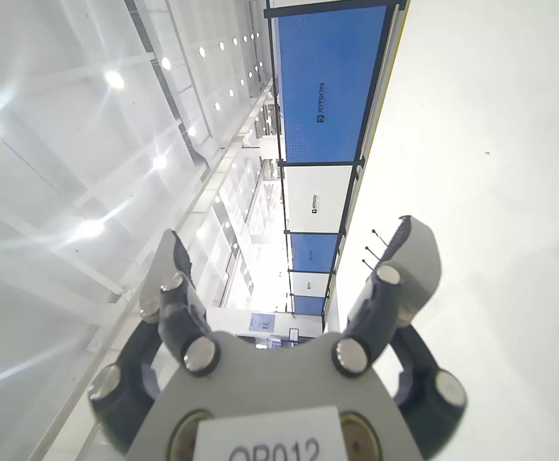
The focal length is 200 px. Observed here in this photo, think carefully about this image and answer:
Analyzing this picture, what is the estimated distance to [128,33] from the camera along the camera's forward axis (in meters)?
2.639

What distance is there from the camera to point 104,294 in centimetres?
284.4

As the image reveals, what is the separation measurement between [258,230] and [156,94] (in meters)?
3.830

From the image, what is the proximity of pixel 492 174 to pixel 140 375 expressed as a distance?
0.255 metres

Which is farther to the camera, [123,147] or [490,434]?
[123,147]

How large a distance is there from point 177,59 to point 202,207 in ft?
8.776

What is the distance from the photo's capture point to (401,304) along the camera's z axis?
76mm

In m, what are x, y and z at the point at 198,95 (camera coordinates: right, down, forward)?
(-1.927, -2.477, 3.966)

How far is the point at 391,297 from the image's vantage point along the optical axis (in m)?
0.071

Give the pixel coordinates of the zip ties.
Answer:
(368, 249)

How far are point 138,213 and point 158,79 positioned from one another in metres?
2.213

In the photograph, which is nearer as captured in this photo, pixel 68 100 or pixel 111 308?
pixel 68 100

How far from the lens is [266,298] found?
18.548 feet

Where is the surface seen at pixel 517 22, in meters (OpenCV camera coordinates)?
(0.167, -0.145, 0.141)

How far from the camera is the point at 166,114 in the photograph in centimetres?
336.1

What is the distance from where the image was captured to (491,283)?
162 millimetres

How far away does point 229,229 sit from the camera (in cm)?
528.5
